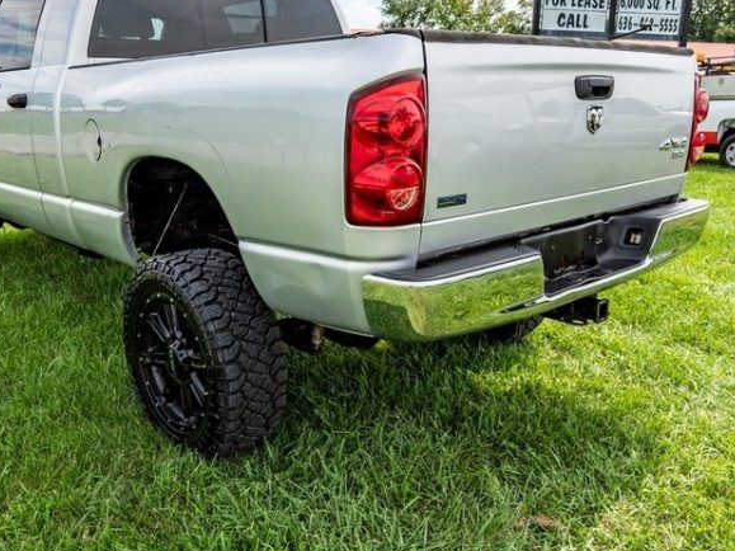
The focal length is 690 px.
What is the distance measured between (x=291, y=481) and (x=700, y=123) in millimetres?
2270

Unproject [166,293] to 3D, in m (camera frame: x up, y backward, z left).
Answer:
(-0.07, -2.38, 0.71)

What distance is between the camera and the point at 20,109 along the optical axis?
125 inches

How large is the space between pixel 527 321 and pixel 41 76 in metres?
2.59

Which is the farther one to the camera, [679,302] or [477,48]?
[679,302]

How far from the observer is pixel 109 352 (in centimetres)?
328

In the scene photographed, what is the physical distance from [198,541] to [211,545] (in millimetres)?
49

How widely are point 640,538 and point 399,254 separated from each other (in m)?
1.16

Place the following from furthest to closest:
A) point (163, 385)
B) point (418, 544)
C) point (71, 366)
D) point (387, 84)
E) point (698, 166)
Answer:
1. point (698, 166)
2. point (71, 366)
3. point (163, 385)
4. point (418, 544)
5. point (387, 84)

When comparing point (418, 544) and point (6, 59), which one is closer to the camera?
point (418, 544)

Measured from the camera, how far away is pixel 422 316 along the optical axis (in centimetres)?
191

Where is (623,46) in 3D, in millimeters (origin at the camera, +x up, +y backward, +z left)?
(840, -2590, -929)

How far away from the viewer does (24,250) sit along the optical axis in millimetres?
5032

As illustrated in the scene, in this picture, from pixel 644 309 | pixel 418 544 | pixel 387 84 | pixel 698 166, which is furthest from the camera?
pixel 698 166

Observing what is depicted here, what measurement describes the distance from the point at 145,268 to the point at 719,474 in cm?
213

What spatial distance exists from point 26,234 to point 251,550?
4579 mm

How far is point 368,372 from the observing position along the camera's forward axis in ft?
10.4

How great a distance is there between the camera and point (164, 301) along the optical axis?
246 cm

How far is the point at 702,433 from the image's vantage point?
2865 millimetres

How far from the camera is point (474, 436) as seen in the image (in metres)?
2.73

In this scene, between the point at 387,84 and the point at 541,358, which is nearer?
the point at 387,84

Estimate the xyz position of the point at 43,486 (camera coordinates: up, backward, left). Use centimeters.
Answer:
(-71, -227, 109)

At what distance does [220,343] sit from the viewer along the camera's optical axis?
7.39 feet
